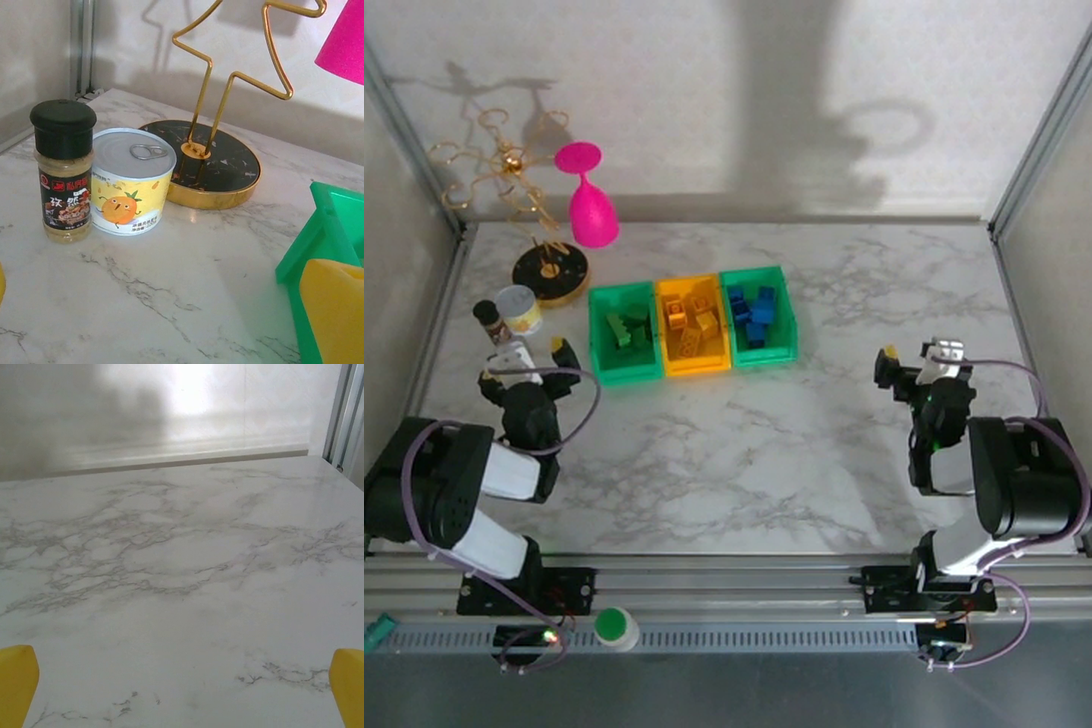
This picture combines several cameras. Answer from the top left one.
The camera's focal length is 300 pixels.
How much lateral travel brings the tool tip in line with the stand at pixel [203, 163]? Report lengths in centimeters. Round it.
5cm right
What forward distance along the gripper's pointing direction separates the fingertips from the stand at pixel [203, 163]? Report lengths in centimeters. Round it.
about 23cm
